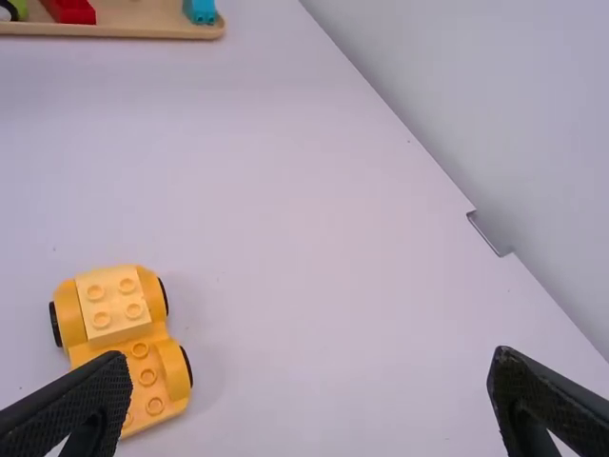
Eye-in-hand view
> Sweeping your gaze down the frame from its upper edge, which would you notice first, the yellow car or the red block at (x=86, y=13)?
the red block
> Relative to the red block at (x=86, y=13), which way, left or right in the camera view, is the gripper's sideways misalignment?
right
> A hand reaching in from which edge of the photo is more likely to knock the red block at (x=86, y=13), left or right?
left
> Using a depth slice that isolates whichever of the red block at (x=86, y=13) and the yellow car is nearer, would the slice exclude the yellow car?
no
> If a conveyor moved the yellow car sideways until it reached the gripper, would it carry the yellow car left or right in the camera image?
right
